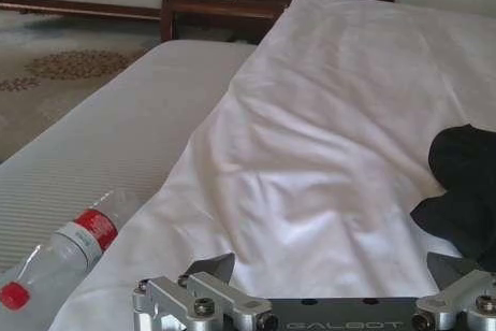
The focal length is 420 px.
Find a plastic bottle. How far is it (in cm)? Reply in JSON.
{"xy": [60, 263], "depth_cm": 53.2}
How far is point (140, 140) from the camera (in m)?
0.93
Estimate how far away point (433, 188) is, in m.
0.51
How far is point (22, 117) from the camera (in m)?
1.93
